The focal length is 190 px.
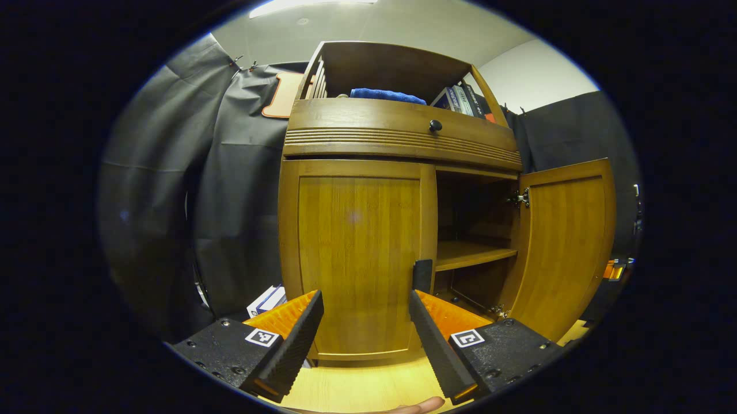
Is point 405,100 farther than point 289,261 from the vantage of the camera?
Yes

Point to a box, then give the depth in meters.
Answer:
(270,302), 0.324 meters

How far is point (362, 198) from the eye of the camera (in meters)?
0.290

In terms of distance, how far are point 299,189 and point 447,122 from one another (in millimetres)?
324

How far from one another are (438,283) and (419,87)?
0.955 meters

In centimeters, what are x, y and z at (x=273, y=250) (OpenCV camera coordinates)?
(-35.1, 17.2, 60.5)

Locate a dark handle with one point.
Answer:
(422, 276)

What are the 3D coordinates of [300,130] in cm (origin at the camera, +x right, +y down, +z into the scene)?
(-11.7, -15.8, 27.9)

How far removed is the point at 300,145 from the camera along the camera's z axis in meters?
0.277

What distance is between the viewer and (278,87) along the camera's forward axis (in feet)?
1.851

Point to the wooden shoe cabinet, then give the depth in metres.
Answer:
(397, 143), 0.297 metres

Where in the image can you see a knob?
[435,125]

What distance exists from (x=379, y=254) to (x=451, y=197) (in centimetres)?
52.2

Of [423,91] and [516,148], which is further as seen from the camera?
[423,91]

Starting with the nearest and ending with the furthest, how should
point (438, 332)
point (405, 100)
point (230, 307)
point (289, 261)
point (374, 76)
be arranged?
point (438, 332), point (289, 261), point (405, 100), point (230, 307), point (374, 76)

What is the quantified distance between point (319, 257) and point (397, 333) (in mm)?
244

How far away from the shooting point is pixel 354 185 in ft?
0.949

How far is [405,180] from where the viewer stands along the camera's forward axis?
0.984ft

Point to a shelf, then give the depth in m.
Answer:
(469,252), 0.402 m

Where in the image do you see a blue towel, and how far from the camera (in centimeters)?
(386,94), 32.3 centimeters

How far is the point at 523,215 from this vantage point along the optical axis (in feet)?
1.087

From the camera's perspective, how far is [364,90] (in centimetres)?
31.9

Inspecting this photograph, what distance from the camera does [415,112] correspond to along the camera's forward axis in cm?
31.1
